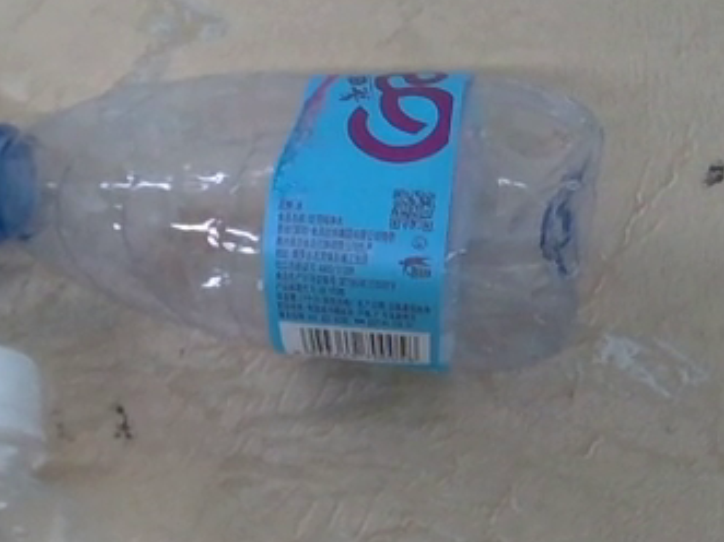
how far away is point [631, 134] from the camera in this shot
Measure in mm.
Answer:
~237mm
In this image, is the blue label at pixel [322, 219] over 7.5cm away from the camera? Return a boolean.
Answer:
true
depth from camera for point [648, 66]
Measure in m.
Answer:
~0.25m
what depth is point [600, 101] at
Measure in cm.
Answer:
~24cm
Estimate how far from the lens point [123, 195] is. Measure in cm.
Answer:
~19cm
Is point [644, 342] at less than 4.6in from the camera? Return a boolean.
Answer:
false
